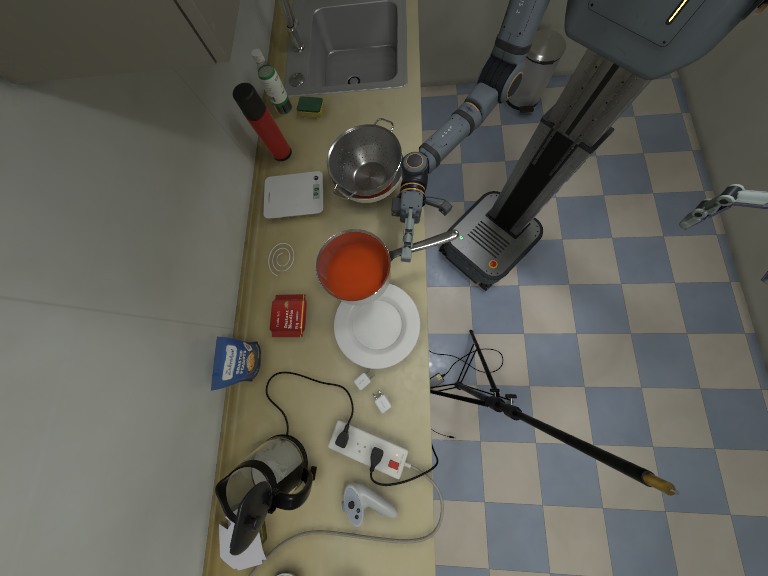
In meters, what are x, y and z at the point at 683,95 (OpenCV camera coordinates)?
(2.092, -1.345, 1.944)

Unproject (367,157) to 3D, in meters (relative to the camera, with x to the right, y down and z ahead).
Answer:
(-0.058, -0.459, 0.978)

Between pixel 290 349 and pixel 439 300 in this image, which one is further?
pixel 439 300

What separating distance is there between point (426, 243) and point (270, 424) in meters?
0.71

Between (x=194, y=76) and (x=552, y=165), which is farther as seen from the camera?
(x=552, y=165)

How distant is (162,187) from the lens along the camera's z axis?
0.64 m

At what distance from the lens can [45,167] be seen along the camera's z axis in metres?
0.43

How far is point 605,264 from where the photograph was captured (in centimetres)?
173.1

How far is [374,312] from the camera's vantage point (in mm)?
893

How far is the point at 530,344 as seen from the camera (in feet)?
5.46

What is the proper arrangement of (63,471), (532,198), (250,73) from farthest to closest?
(532,198) → (250,73) → (63,471)

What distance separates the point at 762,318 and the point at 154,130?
2.81m

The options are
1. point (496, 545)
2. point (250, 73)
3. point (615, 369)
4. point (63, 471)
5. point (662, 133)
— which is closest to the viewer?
point (63, 471)

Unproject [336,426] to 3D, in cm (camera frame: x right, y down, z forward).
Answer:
(-13.7, 40.0, 80.4)

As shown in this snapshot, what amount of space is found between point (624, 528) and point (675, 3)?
209.2 cm

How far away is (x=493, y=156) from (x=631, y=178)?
0.90 m

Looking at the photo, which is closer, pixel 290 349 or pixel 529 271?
pixel 290 349

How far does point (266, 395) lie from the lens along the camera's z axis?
865mm

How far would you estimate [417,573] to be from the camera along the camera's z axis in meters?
0.73

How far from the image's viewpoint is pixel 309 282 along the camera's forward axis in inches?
37.13

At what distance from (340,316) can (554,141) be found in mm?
952

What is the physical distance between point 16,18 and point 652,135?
112.04 inches

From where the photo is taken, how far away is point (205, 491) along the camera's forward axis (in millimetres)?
760
